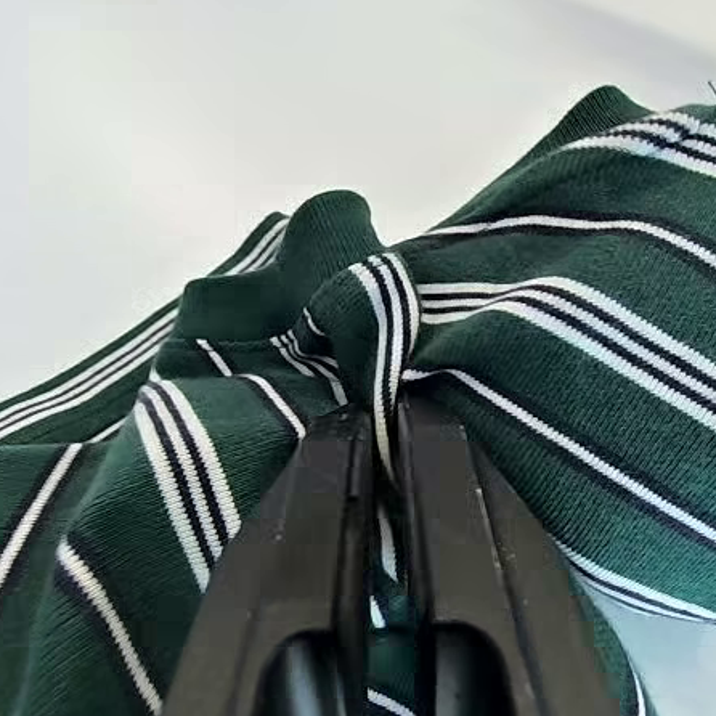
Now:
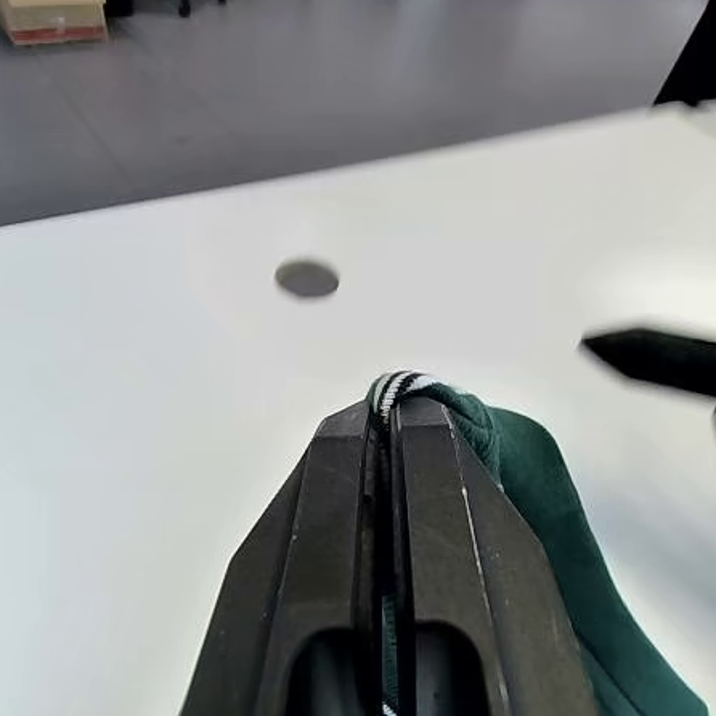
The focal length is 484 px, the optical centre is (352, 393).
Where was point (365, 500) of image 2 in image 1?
on the gripper
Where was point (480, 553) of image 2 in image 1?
on the gripper
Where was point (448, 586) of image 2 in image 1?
on the gripper
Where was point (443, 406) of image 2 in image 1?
on the gripper
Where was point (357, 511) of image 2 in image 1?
on the gripper
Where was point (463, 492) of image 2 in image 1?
on the gripper
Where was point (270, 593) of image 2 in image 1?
on the gripper
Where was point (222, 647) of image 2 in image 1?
on the gripper
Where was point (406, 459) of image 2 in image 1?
on the gripper
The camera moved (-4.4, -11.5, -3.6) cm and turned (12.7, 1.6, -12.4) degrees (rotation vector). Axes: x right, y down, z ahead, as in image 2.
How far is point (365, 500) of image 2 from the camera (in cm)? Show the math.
Match in image 1: it moves with the camera, so can't triangulate
Depth ≈ 6.7 cm
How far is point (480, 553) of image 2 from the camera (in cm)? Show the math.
Match in image 1: it moves with the camera, so can't triangulate
Depth ≈ 5.8 cm
